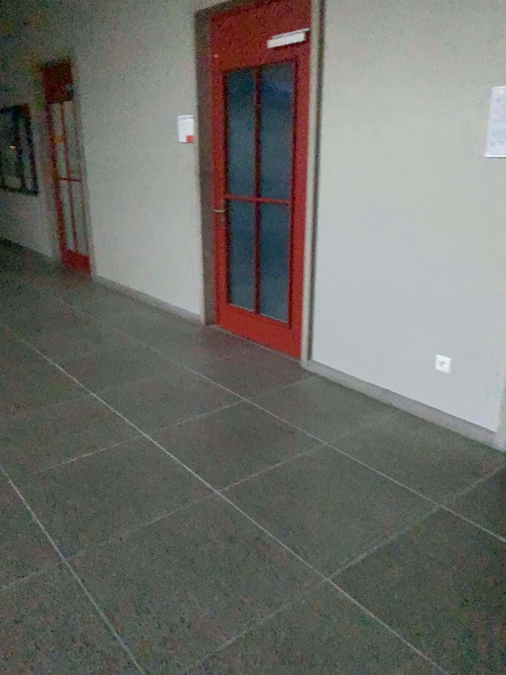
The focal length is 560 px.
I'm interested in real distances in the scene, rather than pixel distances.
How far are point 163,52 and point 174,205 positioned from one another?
1.22 m

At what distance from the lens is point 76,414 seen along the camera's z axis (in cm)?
320

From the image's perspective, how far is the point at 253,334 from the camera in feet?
14.5

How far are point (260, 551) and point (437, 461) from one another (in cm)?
107

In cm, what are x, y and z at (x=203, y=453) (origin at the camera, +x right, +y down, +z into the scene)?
(-24, 62, 279)

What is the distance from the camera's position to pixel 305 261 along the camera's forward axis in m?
3.73

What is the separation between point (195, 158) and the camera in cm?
452

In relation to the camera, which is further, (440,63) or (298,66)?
(298,66)

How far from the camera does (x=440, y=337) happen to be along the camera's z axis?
302 centimetres

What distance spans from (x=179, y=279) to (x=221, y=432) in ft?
7.38

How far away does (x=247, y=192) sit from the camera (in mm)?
4184

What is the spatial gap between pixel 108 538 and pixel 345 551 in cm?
92

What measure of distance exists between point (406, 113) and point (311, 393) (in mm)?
1680

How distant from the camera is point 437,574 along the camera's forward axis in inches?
78.5

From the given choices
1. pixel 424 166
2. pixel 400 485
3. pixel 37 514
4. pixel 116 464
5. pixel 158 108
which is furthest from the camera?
pixel 158 108

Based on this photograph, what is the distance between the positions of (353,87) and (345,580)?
2.55 meters

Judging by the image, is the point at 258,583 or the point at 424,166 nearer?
the point at 258,583

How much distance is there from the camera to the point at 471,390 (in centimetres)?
292

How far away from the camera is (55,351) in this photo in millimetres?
4164

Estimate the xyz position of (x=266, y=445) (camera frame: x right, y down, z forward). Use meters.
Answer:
(0.07, 0.59, 2.86)

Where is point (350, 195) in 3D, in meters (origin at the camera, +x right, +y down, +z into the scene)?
(0.59, -0.80, 3.32)

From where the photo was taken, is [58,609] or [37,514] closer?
[58,609]

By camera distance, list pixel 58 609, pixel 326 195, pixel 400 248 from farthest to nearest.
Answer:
pixel 326 195, pixel 400 248, pixel 58 609
